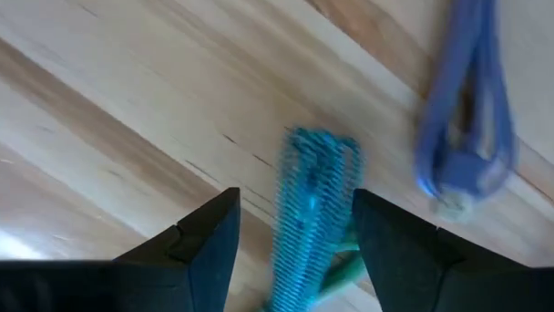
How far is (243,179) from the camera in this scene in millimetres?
138

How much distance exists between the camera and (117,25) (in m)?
0.123

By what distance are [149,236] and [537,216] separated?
185 mm

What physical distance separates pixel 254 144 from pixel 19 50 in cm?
11.1

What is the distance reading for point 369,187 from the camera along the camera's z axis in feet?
0.444

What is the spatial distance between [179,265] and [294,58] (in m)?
0.094

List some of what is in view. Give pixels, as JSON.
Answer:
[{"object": "purple cable", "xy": [468, 126]}, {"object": "teal-green coiled cable", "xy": [311, 208]}]

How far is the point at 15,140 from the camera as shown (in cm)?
13.9

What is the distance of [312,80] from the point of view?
12.5 cm

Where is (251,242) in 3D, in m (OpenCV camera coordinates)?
(-0.013, 0.043, 0.146)

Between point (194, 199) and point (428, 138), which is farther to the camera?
point (194, 199)

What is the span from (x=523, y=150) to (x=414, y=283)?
10.0 centimetres

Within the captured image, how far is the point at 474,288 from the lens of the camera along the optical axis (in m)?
0.052

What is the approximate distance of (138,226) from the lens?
148 mm

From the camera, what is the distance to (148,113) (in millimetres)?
132

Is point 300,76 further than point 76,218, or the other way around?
point 76,218

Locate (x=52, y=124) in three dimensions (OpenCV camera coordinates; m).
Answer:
(-0.105, -0.015, 0.136)
